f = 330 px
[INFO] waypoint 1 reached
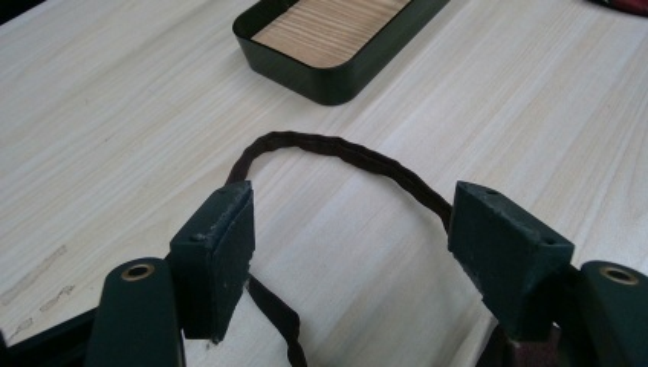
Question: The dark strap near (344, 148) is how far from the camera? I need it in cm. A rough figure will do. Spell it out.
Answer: Nineteen centimetres.

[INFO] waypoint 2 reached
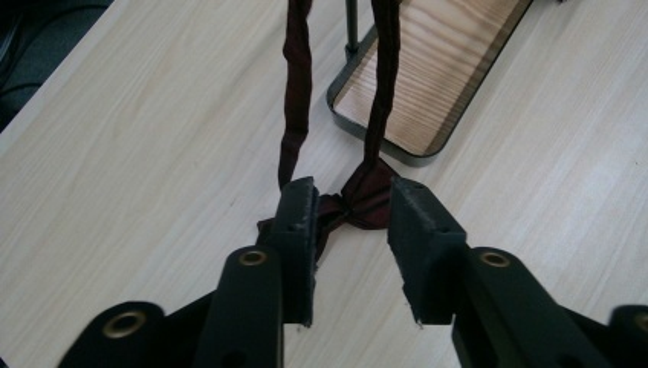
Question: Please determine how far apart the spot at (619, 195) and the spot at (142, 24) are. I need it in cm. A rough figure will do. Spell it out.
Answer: Forty-five centimetres.

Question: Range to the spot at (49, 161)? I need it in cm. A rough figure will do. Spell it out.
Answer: Thirty-two centimetres.

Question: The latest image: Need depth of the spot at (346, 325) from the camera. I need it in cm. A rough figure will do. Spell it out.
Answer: Twenty-five centimetres.

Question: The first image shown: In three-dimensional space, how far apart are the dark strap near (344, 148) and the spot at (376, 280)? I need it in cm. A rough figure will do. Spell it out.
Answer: Eight centimetres.

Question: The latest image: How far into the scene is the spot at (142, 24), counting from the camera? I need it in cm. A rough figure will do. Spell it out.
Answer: Thirty-four centimetres.

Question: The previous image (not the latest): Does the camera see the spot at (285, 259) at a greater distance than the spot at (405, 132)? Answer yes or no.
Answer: No.

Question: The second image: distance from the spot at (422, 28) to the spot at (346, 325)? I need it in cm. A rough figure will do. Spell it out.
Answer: Twenty-five centimetres.

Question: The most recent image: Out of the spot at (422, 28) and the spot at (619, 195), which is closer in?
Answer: The spot at (619, 195).

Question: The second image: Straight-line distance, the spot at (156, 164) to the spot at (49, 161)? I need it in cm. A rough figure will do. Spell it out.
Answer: Twelve centimetres.

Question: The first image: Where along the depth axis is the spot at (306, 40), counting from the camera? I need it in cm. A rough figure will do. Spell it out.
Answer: Twenty-four centimetres.

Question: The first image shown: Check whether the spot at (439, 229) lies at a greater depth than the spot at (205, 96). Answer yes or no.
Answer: No.

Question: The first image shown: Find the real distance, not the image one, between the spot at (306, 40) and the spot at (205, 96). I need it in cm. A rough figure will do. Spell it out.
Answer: Eight centimetres.

